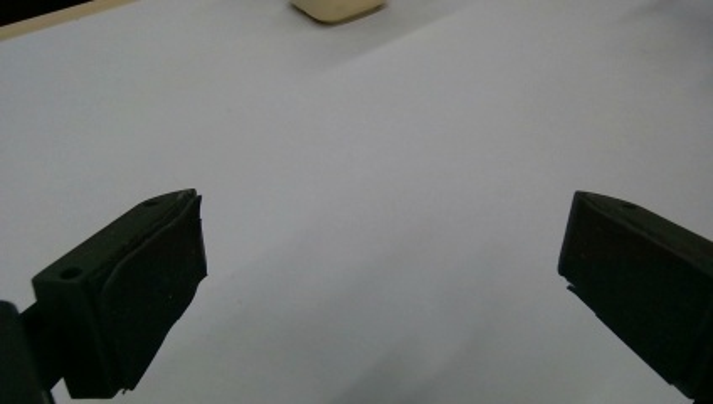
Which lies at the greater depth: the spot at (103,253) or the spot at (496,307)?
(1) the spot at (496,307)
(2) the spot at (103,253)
1
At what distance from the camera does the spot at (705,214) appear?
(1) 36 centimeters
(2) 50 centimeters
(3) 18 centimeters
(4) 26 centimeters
3
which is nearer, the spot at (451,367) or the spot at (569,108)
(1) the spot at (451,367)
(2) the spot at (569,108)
1
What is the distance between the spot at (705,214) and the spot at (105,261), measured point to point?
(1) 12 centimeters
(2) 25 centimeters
2
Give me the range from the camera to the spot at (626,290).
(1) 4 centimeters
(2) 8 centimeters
2
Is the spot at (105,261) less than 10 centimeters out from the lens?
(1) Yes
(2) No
1
